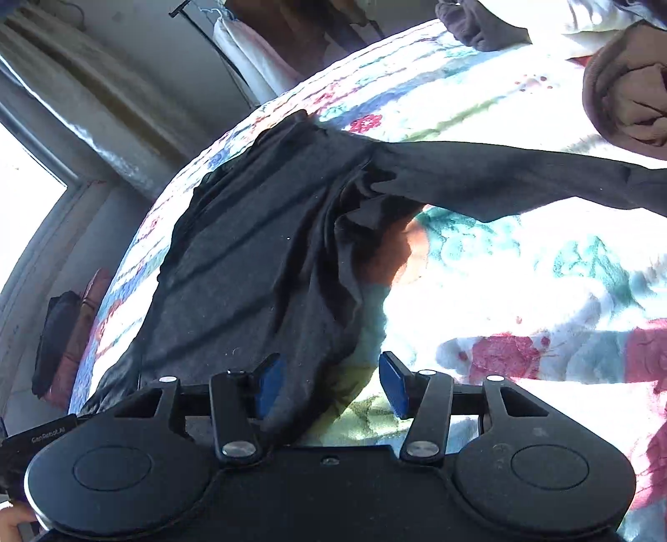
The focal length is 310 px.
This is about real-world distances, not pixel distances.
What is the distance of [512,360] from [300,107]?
1.969ft

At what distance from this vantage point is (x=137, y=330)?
447 millimetres

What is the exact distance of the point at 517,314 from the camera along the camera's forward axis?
0.519 ft

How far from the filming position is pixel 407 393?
98 mm

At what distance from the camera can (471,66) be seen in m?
0.318

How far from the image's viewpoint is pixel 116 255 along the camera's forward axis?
1.057 metres

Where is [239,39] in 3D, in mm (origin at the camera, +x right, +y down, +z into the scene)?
(-299, -826, 745)

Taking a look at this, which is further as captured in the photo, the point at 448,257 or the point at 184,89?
the point at 184,89

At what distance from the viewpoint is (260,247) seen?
0.334 m

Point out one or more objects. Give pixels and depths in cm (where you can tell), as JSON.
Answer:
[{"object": "brown garment", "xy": [625, 84]}, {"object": "quilt", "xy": [542, 292], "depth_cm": 15.5}]

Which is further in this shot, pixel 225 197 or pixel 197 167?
pixel 197 167

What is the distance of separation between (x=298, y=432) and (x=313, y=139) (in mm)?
361

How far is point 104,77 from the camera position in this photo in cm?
81.5

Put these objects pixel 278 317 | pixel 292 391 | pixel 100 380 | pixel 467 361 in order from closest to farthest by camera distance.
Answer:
1. pixel 467 361
2. pixel 292 391
3. pixel 278 317
4. pixel 100 380

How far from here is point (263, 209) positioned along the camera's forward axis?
381 mm

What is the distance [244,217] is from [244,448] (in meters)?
0.384

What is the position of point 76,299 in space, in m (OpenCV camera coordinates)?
(-0.764, 0.029, 0.710)

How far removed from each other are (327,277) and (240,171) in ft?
1.255
